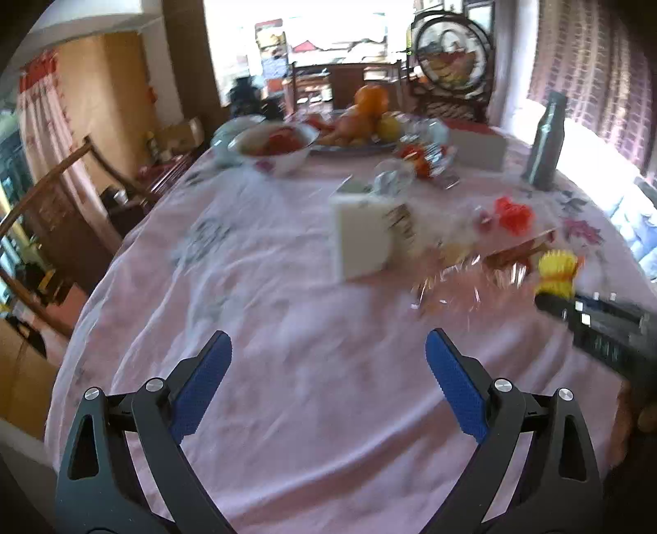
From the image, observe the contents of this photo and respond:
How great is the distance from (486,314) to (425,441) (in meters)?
0.131

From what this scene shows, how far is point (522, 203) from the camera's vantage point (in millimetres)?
324

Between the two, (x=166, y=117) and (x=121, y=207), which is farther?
(x=166, y=117)

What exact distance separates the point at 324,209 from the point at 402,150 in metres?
0.188

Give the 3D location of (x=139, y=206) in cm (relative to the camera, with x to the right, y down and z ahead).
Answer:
(-118.7, -35.3, 123.0)

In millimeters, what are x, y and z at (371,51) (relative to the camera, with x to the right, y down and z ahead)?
(764, -3822, 3356)

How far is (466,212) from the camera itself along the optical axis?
310 mm

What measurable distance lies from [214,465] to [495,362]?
0.236 m

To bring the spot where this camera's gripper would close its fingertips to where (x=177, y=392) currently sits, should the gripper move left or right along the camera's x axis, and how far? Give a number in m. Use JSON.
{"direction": "left", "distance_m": 0.048}

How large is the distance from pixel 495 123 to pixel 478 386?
6.624ft

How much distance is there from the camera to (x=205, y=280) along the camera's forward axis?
25.5cm

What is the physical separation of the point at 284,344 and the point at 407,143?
0.376 metres

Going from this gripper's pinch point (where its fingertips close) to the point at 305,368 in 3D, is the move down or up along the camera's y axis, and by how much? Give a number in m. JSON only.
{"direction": "down", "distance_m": 0.048}

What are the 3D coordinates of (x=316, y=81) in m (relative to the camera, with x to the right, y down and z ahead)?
(-0.186, -2.703, 3.079)

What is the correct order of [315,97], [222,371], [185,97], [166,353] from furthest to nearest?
[315,97] > [185,97] > [166,353] > [222,371]

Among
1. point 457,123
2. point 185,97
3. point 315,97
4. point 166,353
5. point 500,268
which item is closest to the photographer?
point 166,353

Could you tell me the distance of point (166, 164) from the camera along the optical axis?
1.633 metres

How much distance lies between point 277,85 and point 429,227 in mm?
4112

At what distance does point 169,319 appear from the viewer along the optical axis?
0.717 feet

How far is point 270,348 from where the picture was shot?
0.651 feet

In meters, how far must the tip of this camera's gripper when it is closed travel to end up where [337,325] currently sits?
0.083

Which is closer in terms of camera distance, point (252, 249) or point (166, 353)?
point (166, 353)

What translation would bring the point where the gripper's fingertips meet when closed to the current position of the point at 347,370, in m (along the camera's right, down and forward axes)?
(0.014, 0.048, 0.051)

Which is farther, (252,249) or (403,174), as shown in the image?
(403,174)

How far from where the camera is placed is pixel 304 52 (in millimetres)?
3507

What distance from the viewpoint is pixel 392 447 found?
13.3cm

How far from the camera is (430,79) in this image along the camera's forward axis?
0.454 m
